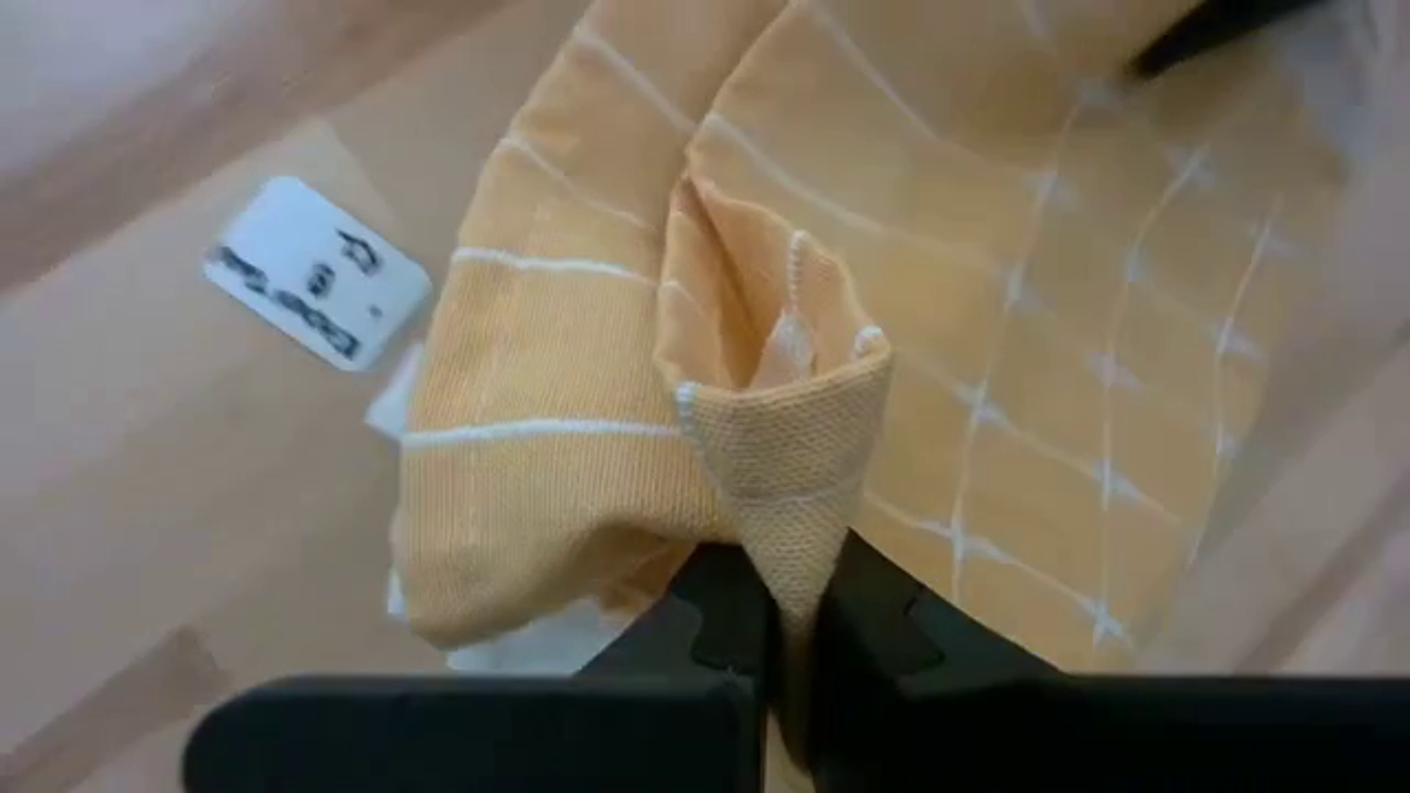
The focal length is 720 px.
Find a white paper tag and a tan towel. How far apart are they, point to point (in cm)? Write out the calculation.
White paper tag: pixel (300, 263), depth ≈ 19.1 cm
Tan towel: pixel (992, 265), depth ≈ 20.6 cm
Gap across the image ≈ 19.2 cm
Depth gap = 20.6 - 19.1 = 1.5 cm
Total distance = √(gap across the image² + depth gap²) = √(19.2² + 1.5²) = 19.3 cm
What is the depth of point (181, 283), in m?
0.18
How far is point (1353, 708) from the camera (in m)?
0.04
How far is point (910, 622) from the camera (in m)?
0.07
